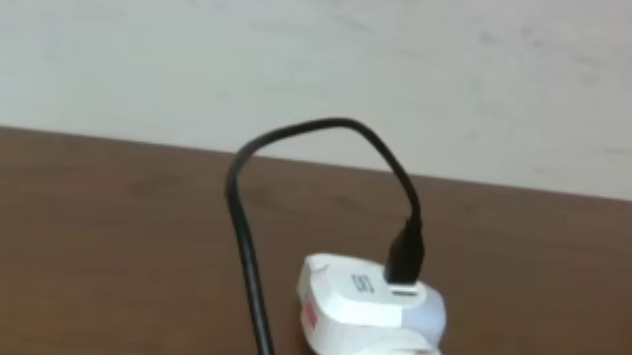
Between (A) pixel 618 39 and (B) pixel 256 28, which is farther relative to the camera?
(A) pixel 618 39

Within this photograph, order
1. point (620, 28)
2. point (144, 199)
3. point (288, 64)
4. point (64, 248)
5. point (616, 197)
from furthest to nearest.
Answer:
1. point (616, 197)
2. point (620, 28)
3. point (288, 64)
4. point (144, 199)
5. point (64, 248)

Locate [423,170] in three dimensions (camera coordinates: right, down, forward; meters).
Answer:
(0.096, -0.005, 0.666)

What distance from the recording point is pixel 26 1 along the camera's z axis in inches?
20.82

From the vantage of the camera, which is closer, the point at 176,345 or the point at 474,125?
the point at 176,345

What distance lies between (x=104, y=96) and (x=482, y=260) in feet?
1.087

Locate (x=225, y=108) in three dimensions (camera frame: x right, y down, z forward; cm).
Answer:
(-8.0, -5.9, 60.1)

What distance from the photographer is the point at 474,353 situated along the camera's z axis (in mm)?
425

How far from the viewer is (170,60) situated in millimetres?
573

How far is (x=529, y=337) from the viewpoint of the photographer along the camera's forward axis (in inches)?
17.95

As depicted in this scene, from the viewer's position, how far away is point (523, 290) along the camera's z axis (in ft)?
1.669

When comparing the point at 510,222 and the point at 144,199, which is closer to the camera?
the point at 144,199

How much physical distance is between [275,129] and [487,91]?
18.8 cm

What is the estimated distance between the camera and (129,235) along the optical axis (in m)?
0.452

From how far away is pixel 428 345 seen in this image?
365 millimetres

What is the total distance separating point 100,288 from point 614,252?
416 millimetres

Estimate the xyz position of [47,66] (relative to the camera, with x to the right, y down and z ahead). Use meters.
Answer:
(-0.223, -0.094, 0.553)

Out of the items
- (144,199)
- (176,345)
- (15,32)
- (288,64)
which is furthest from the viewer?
(288,64)

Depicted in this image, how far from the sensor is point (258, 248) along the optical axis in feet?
1.557

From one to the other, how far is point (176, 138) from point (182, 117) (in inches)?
0.79

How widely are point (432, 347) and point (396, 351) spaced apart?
0.069 feet

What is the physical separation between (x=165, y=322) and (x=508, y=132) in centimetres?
40.2

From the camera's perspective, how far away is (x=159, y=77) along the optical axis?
1.894 ft
